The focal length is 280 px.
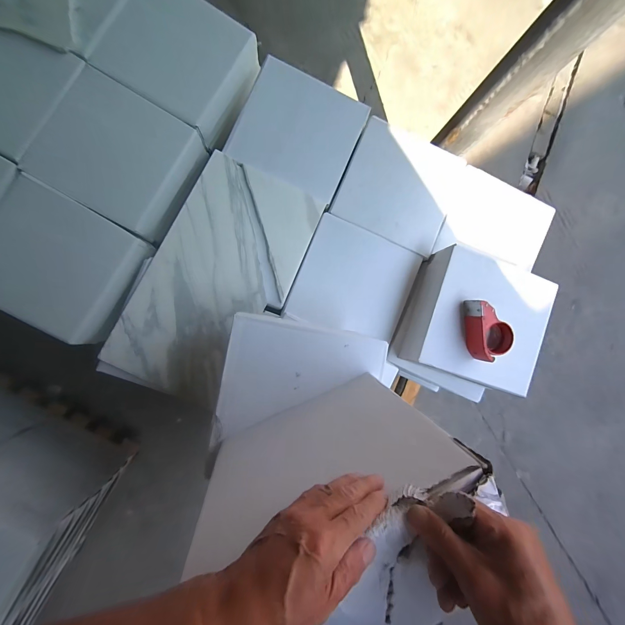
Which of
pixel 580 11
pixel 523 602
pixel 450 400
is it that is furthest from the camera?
pixel 450 400

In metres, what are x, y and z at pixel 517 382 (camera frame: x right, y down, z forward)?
(0.524, 0.178, 0.723)

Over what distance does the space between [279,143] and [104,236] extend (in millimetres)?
602

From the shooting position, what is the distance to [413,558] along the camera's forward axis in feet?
0.82

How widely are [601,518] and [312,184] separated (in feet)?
7.34

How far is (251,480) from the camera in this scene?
1.703 feet

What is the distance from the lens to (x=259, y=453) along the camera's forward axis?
21.03 inches

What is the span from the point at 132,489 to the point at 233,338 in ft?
3.71

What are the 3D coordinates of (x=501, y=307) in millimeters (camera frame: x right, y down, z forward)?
(477, -12, 714)

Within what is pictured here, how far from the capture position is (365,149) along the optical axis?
2.613ft

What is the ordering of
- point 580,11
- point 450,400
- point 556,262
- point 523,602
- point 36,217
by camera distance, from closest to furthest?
point 523,602
point 580,11
point 36,217
point 450,400
point 556,262

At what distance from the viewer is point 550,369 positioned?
151.5 cm

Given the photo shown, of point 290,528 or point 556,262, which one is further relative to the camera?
point 556,262

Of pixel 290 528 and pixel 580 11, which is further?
pixel 580 11

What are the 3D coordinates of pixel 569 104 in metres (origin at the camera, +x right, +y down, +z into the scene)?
(1.540, -1.245, 1.697)

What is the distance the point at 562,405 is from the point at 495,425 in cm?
38.7

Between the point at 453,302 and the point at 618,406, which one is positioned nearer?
the point at 453,302

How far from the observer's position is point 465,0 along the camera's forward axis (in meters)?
1.49

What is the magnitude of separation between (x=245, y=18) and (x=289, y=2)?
23.1cm

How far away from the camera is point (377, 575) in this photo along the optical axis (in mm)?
249

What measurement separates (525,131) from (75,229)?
6.793 ft

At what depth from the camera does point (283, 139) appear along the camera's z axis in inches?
30.03

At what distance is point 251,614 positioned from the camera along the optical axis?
183 mm
